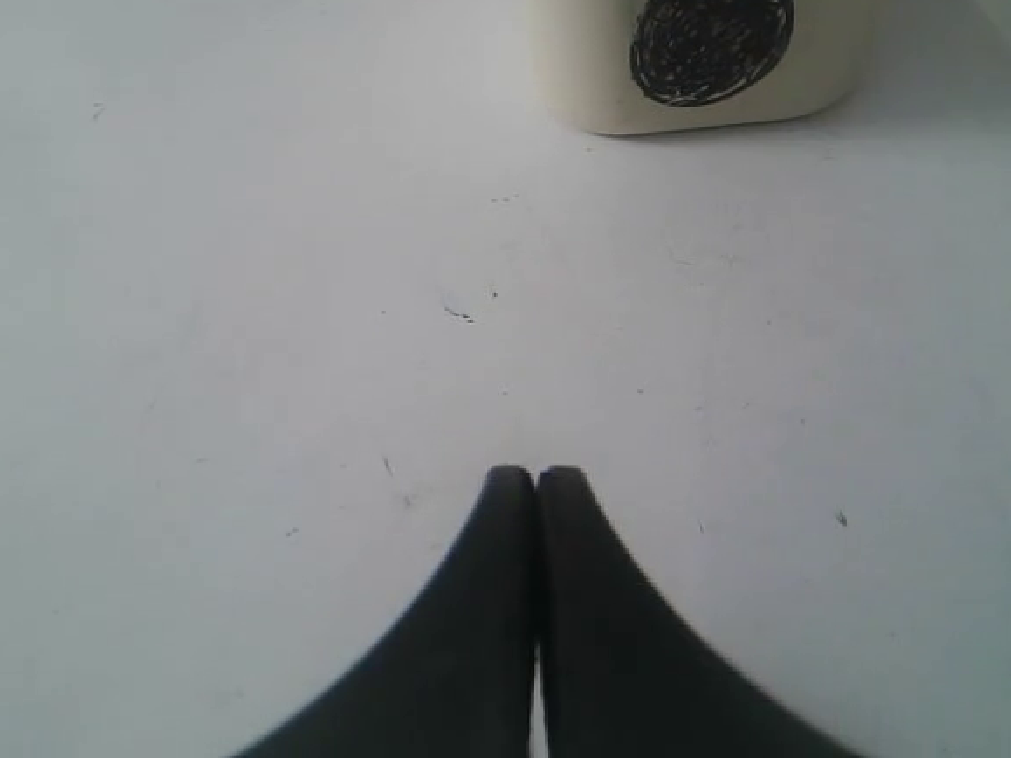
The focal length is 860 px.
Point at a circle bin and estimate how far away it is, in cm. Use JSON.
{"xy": [720, 27], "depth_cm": 34.9}
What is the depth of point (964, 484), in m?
0.26
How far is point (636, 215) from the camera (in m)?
0.36
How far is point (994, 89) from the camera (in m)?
0.41
